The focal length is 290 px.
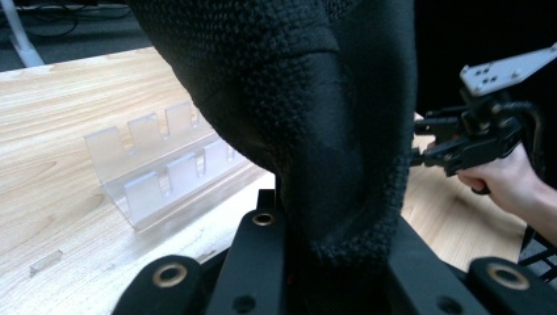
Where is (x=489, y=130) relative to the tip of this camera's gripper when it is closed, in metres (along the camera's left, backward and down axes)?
(-0.234, -0.214, -0.039)

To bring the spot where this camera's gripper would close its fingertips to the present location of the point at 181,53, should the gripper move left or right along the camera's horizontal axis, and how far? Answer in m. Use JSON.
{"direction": "left", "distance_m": 0.033}

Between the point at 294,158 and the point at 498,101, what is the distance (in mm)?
343

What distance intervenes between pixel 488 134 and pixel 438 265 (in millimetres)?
345

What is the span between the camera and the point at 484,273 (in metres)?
0.059

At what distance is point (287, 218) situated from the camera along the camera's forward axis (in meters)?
0.080

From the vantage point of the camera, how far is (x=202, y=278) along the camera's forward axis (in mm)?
62

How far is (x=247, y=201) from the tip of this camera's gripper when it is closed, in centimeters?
33.7

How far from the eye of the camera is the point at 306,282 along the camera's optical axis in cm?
7.3

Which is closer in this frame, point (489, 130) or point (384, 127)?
point (384, 127)

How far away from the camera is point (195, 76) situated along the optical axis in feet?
0.233

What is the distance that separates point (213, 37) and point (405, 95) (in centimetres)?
4.6

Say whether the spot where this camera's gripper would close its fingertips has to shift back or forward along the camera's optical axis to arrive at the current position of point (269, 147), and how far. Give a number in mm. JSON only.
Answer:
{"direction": "back", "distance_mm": 43}

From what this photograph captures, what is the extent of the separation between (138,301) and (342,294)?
4.5 cm

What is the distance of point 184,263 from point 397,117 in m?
0.059

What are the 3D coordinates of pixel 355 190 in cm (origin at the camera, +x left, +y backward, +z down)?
(-1.9, -6.9, 0.8)

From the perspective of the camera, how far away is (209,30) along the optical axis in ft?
0.210

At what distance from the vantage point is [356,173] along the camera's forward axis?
6.9cm

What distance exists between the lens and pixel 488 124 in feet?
1.057

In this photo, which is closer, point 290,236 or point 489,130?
point 290,236

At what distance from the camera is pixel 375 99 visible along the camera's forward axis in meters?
0.068

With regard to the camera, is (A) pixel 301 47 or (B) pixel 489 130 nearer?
(A) pixel 301 47

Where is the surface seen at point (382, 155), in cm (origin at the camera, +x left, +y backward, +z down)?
(-2.5, -6.8, -0.1)

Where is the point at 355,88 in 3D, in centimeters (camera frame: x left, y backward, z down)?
(-1.9, -6.9, -1.7)
